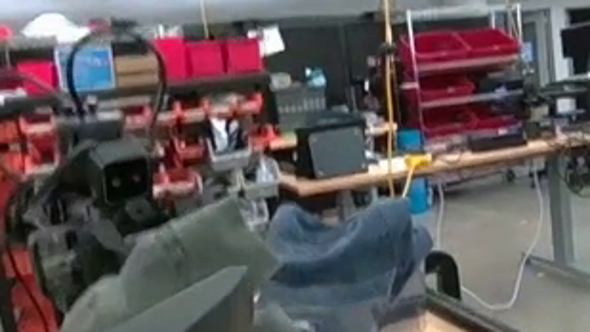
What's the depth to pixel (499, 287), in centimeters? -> About 306.6 cm
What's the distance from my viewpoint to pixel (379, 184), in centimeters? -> About 250.4 cm
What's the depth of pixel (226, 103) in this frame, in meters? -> About 2.419 m
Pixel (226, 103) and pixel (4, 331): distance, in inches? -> About 53.9 in
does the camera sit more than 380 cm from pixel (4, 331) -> Nope
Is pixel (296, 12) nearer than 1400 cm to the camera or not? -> Yep
